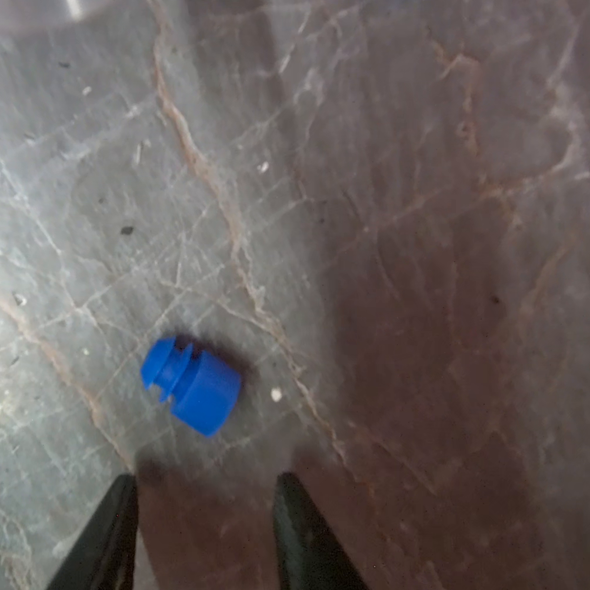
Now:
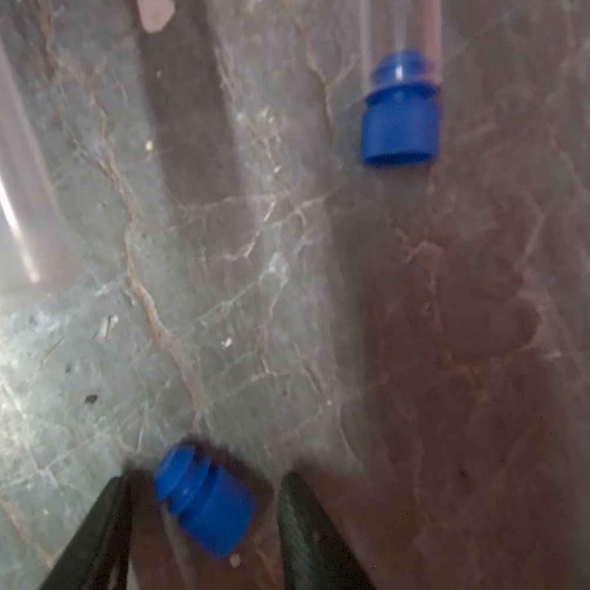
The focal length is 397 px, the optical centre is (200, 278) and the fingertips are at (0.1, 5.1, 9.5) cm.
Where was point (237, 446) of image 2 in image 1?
[276, 277]
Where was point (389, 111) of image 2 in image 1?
out of view
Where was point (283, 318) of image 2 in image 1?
[320, 140]
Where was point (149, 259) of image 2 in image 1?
[180, 76]
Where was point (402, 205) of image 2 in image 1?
[438, 15]
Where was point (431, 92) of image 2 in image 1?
out of view
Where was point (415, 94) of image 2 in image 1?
out of view
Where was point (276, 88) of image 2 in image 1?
out of view
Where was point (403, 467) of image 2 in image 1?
[437, 294]
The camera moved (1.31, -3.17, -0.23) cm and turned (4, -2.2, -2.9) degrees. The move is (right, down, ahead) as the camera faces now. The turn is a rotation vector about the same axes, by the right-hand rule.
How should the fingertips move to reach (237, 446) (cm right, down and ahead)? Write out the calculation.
In image 1: (276, 277)
Lens distortion: small, but non-square pixels can throw off triangulation
Depth ~ 10.0 cm
Right of the camera ~ 0.9 cm
Down from the camera ~ 3.9 cm
From the fingertips = (right, down, depth) - fingertips = (0.9, 3.9, 10.0) - (0.1, 5.1, 9.5) = (0.8, -1.2, 0.5) cm
Is that point where the fingertips would close? maybe
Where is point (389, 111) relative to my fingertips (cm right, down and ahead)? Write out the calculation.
In image 1: out of view, so can't triangulate
Depth ~ 8.3 cm
Right of the camera ~ 4.0 cm
Down from the camera ~ -3.3 cm
From the fingertips = (right, down, depth) - fingertips = (4.0, -3.3, 8.3) - (0.1, 5.1, 9.5) = (3.9, -8.4, -1.2) cm
Is that point where the fingertips would close? no
